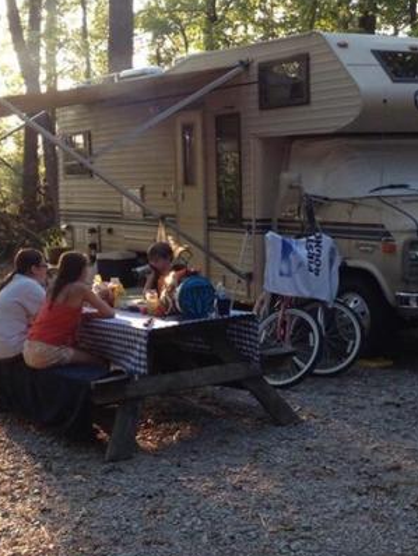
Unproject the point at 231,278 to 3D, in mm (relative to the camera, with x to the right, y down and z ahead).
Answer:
(226, 7, 9507)

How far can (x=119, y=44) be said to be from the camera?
48.5ft

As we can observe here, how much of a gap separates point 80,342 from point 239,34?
60.7ft

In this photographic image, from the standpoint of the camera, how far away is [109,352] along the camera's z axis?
615cm

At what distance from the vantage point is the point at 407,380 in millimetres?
7547

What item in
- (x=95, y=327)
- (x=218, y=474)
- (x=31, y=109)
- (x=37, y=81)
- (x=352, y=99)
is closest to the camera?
(x=218, y=474)

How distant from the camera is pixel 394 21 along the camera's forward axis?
1685cm

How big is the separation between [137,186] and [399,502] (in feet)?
22.9

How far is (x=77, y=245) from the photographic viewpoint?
1252cm

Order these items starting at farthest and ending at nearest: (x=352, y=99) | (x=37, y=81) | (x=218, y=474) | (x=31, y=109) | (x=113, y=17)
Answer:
(x=37, y=81), (x=113, y=17), (x=31, y=109), (x=352, y=99), (x=218, y=474)

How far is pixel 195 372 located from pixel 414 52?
13.8 feet

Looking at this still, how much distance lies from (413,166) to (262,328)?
2305 millimetres

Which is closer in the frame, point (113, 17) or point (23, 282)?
point (23, 282)

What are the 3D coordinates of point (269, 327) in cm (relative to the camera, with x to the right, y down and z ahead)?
(49, 41, 773)

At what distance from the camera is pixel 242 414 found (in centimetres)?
659

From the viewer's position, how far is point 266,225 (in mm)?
9134

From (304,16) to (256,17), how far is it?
432 centimetres

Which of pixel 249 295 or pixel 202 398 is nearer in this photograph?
pixel 202 398

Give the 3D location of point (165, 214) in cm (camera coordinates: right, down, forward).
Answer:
(-48, -71, 1053)

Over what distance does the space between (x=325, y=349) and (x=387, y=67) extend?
2.63m

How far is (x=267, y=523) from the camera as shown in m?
4.47

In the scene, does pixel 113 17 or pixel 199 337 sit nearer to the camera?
pixel 199 337

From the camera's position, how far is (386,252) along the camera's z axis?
777cm
